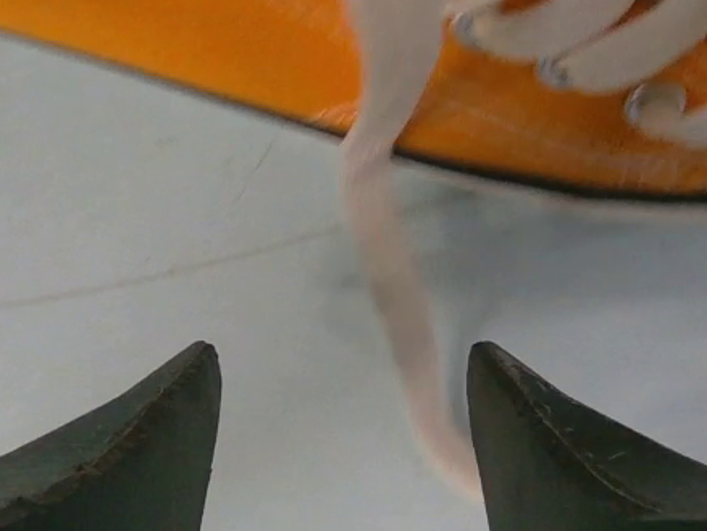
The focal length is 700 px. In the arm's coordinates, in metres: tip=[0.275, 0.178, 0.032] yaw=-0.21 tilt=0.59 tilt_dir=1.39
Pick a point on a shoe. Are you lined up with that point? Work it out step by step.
Shoe: pixel (681, 45)
Where the gripper would land: (343, 314)
Gap right in the picture ≈ 0.057 m
Gap up in the picture ≈ 0.063 m
Picture right, in the arm's axes = (cos(yaw), sin(yaw)) = (cos(-0.21), sin(-0.21)) = (0.978, -0.208)
Picture up, in the arm's axes = (-sin(yaw), cos(yaw)) = (0.208, 0.978)
Move = gap right × picture right + gap up × picture up = 0.057 × (0.978, -0.208) + 0.063 × (0.208, 0.978) = (0.069, 0.050) m
Goal = tip + move = (0.275, 0.178) + (0.069, 0.050) = (0.344, 0.228) m
Length of the move = √(0.069² + 0.050²) = 0.085 m
Lined up (within 0.02 m)? 0.085 ≥ 0.02, so no
